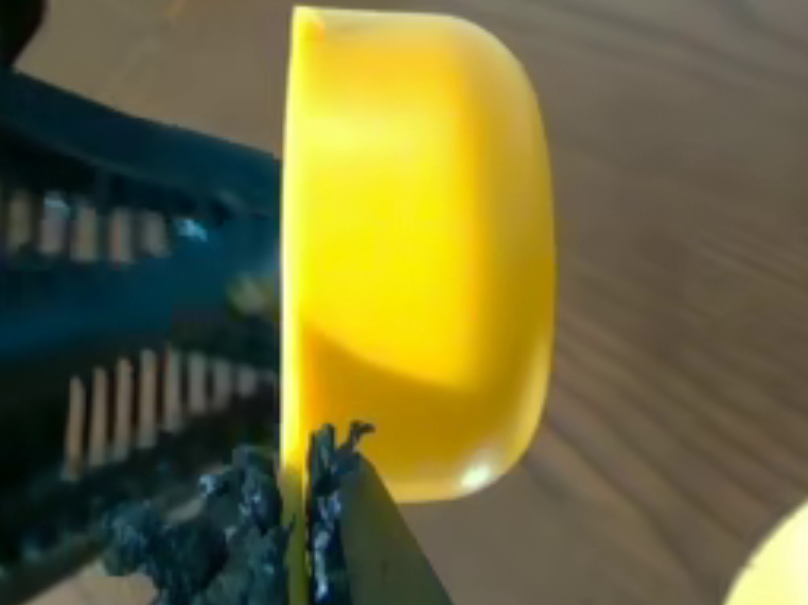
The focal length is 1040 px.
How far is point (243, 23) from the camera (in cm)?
82.7
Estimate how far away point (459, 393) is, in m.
0.115
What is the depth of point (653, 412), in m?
0.386
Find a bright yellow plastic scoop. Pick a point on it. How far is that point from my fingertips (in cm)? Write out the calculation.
Where the fingertips would meet: at (261, 555), depth ~ 9.5 cm
Bright yellow plastic scoop: at (418, 224), depth ~ 11.4 cm
Ahead = object depth - fingertip depth = 11.4 - 9.5 = 1.9 cm
Right of the fingertips ~ 1.7 cm
Down from the fingertips ~ -3.0 cm
Distance = sqrt(ahead**2 + right**2 + down**2) = sqrt(1.9**2 + 1.7**2 + (-3.0)**2) = 3.9 cm
